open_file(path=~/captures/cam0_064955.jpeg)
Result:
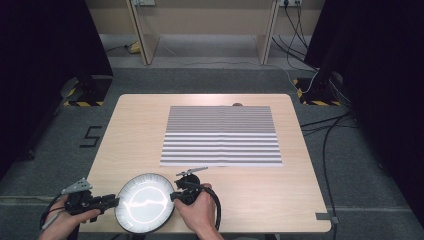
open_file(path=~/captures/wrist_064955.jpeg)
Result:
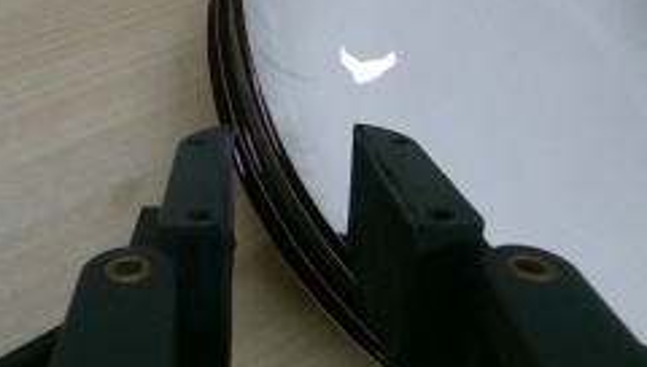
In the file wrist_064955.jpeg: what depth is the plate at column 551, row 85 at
0.201 m

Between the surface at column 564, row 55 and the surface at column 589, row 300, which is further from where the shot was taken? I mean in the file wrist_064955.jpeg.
the surface at column 564, row 55

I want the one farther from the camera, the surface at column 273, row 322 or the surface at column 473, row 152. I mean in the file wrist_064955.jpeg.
the surface at column 473, row 152

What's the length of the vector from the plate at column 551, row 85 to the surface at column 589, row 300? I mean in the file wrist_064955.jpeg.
0.147 m

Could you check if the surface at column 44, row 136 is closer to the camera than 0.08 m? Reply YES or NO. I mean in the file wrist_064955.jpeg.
NO

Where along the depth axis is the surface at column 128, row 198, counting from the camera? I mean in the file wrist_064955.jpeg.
0.142 m

